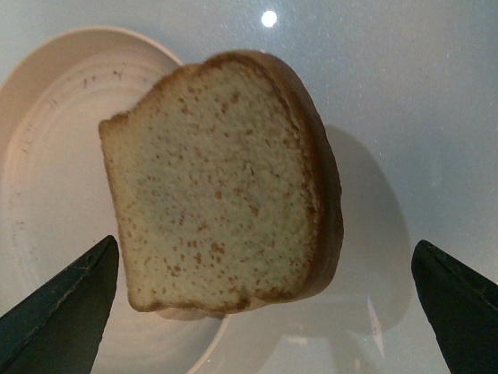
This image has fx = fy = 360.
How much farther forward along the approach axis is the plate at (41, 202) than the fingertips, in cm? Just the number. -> 13.8
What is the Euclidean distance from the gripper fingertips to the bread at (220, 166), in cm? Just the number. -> 5.2
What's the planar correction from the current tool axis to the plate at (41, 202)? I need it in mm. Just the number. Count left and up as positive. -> 151, -81
